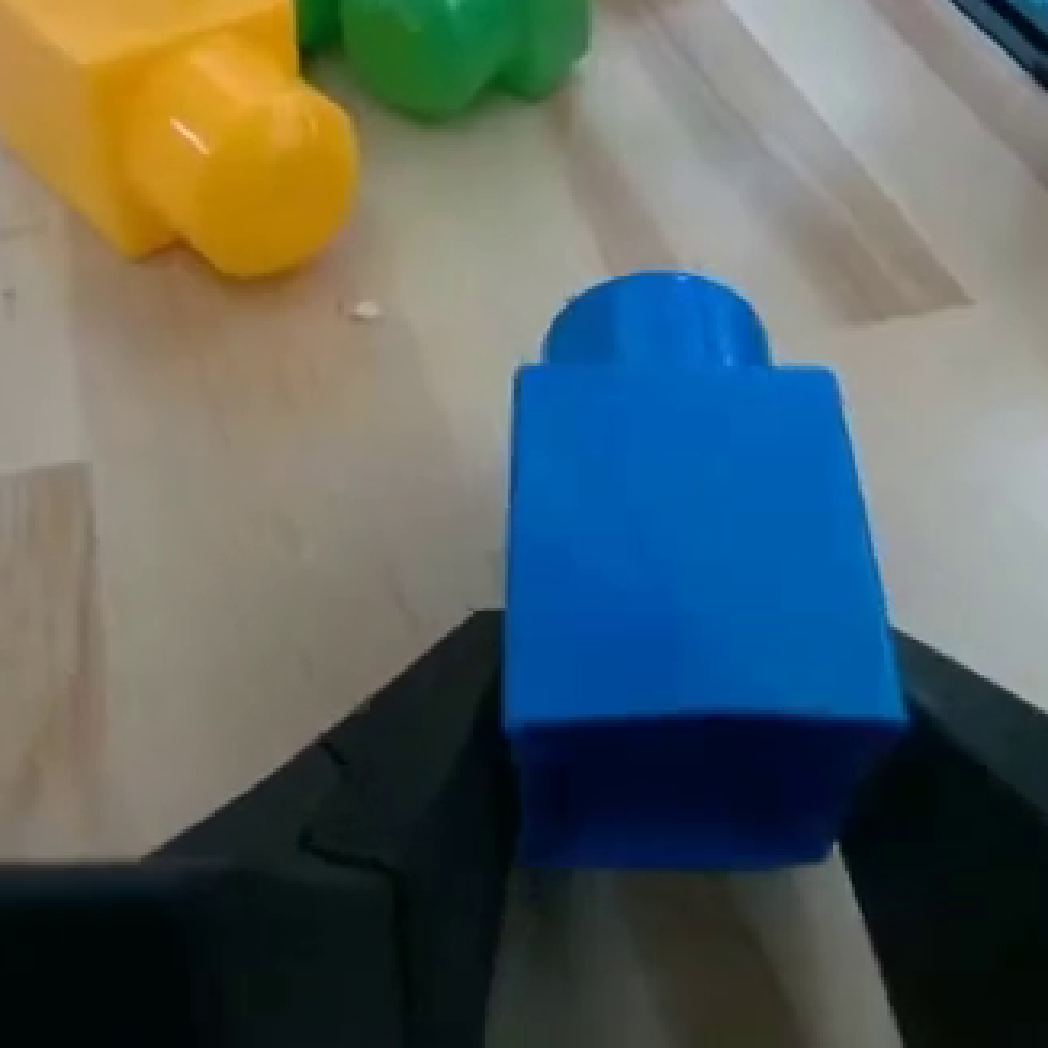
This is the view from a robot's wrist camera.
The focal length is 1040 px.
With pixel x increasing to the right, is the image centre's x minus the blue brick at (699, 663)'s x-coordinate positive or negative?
Negative
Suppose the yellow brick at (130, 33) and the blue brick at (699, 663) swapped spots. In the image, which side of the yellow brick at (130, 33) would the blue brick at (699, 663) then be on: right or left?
Left
